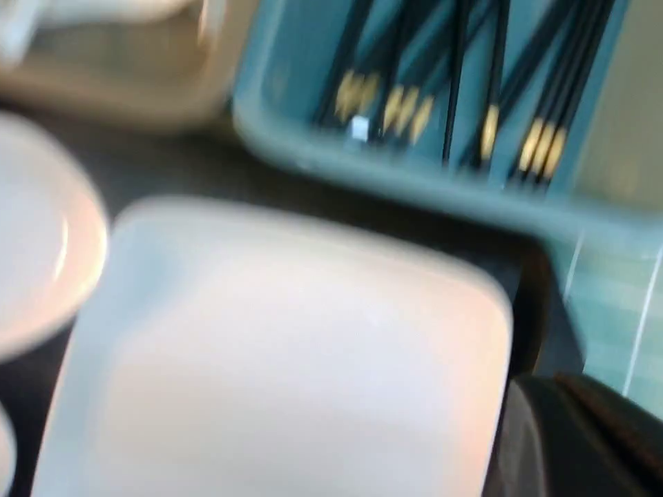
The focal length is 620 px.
Along the camera's viewing axis, the surface at [73, 165] is 35 cm out.
In camera coordinates, the surface at [74, 219] has a depth of 35 cm.
The real-world distance between the surface at [469, 197] and the surface at [274, 192] is approximately 12 cm.
Comparing the surface at [469, 245] and the surface at [469, 197], the smaller distance from the camera belongs to the surface at [469, 197].
